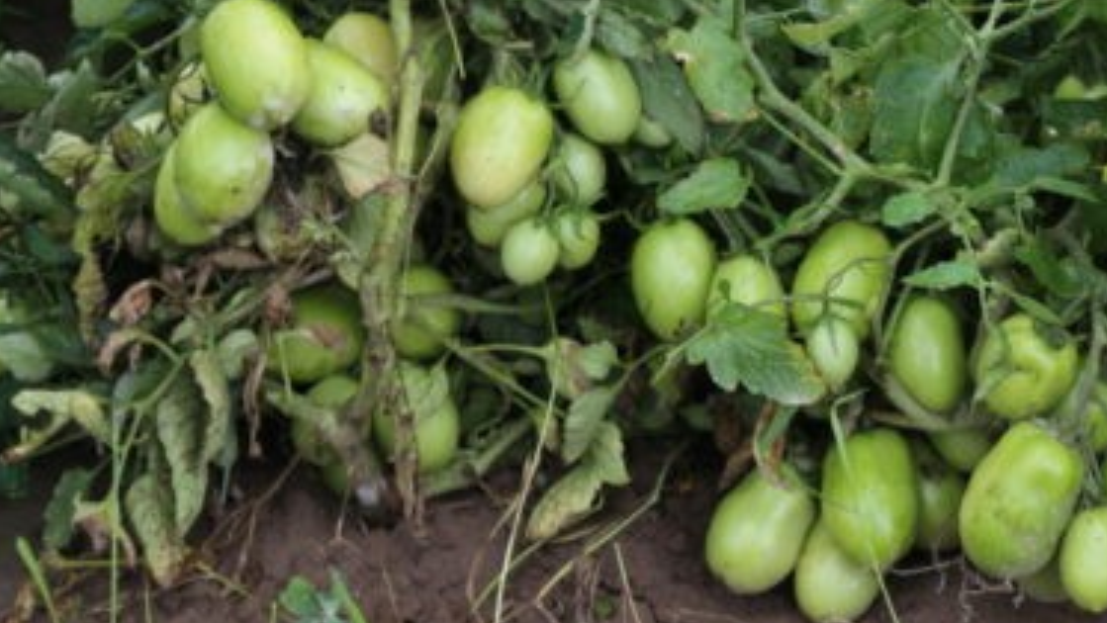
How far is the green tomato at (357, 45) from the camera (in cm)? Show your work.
Edge pixels: (323, 34), (396, 90)
Physical size ≈ 7.9 cm
Size in the image = sqrt((396 - 323)^2 + (90 - 34)^2) = 92 px
Focal length ≈ 2440 px
Depth = focal length * physical size / size in the image = 2440 * 7.9 / 92 = 209.5 cm
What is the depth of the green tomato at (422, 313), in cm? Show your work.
Edge pixels: (434, 268), (420, 362)
Physical size ≈ 8.4 cm
Size in the image = sqrt((434 - 420)^2 + (362 - 268)^2) = 95 px
Depth = focal length * physical size / size in the image = 2440 * 8.4 / 95 = 215.7 cm
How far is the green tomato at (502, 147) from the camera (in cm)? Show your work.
Edge pixels: (498, 85), (498, 207)
Physical size ≈ 10.1 cm
Size in the image = 207 - 85 = 122 px
Depth = focal length * physical size / size in the image = 2440 * 10.1 / 122 = 202.0 cm
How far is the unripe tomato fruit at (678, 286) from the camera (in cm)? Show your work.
Edge pixels: (672, 219), (672, 340)
Physical size ≈ 10.3 cm
Size in the image = 340 - 219 = 121 px
Depth = focal length * physical size / size in the image = 2440 * 10.3 / 121 = 207.7 cm
